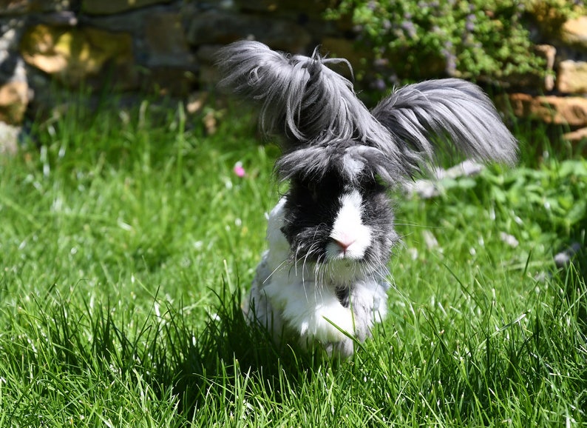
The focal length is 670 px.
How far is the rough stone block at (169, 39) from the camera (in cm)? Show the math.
Edge pixels: (170, 11), (170, 67)
Actual size ≈ 32.7 cm
Size in pixels = 67 - 11 = 56 px
Distance = focal length × actual size / size in pixels = 670 × 32.7 / 56 = 391.2 cm
